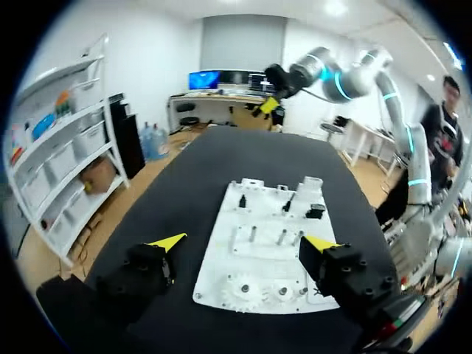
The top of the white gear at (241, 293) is 0.045 metres above the work surface.
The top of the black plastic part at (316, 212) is 0.048 metres above the work surface.
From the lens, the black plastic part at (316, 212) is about 0.296 metres away.
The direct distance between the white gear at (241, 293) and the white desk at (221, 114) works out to 3.133 metres.
